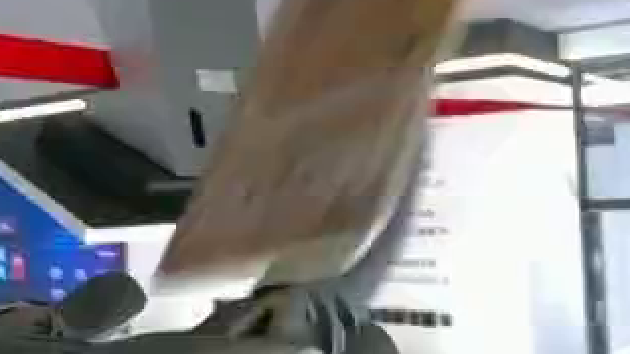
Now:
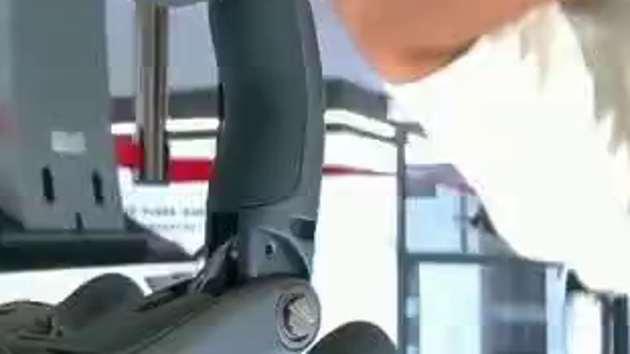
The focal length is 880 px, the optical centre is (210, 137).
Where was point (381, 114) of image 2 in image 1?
[553, 53]
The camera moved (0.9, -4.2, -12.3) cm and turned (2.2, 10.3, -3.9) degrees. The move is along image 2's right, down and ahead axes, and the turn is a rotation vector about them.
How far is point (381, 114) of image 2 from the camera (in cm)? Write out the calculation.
Same point in image 1: (553, 53)
Lens distortion: small
With the camera's turn undone = (553, 53) rotated by (-2.2, -10.3, 3.9) degrees = (384, 108)
Shift in y = 108 - 114 = -6 px, too small to triangulate
Depth by eye: about 603.2 cm
